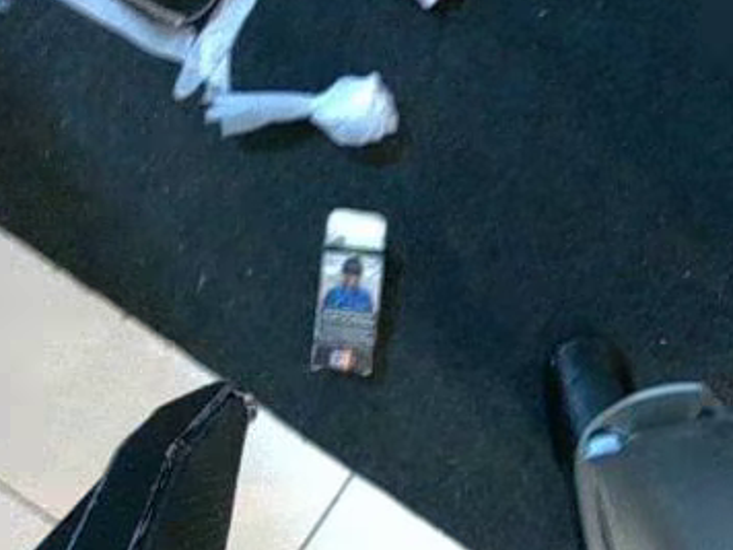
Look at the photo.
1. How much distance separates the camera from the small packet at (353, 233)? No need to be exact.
I'd estimate 64 cm.
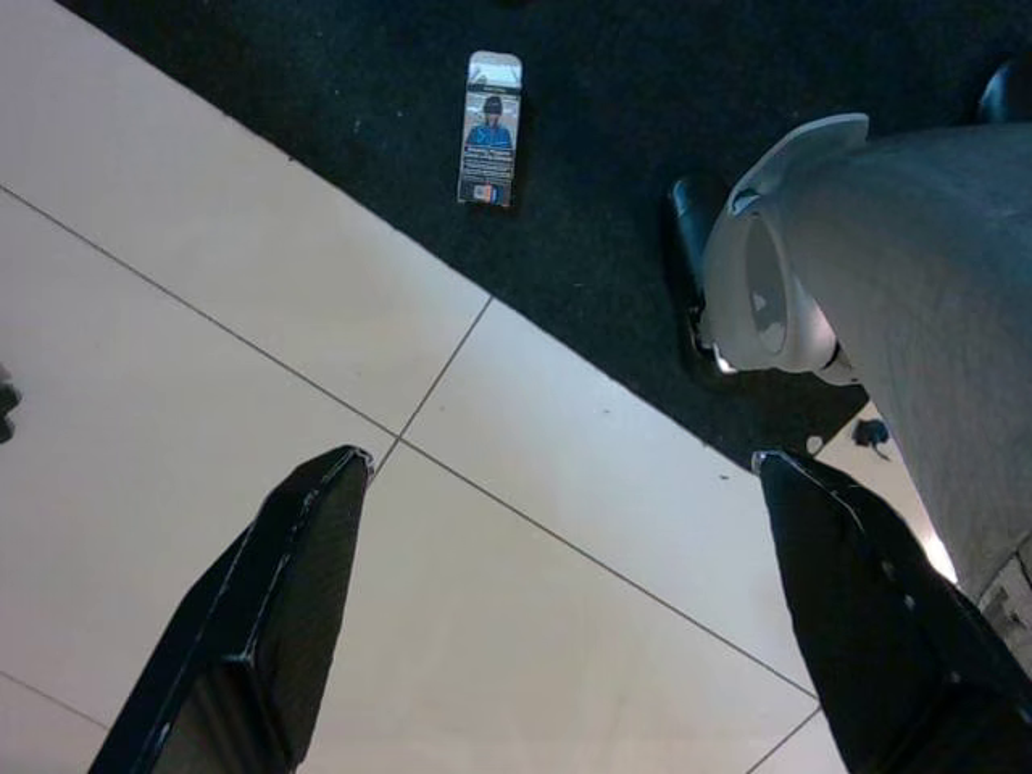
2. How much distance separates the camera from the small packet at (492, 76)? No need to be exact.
I'd estimate 55 cm.
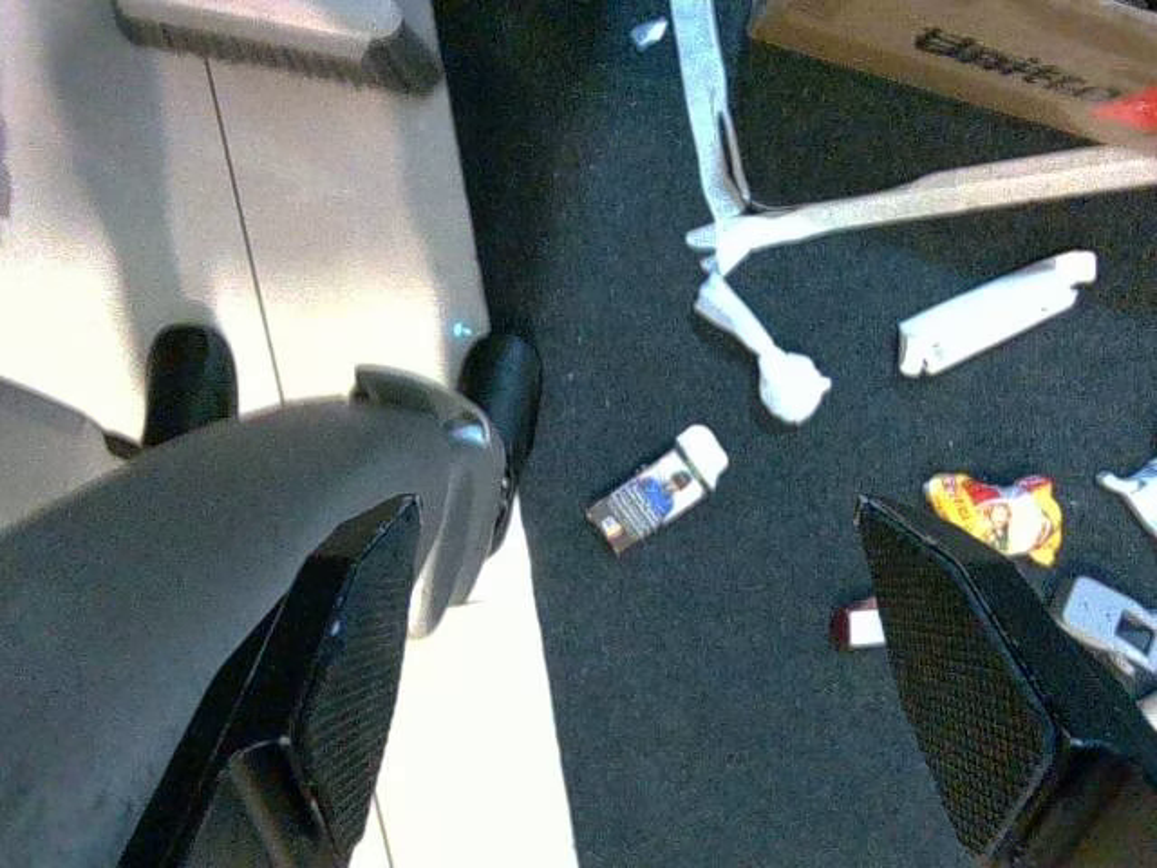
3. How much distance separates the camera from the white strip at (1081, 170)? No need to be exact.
I'd estimate 58 cm.
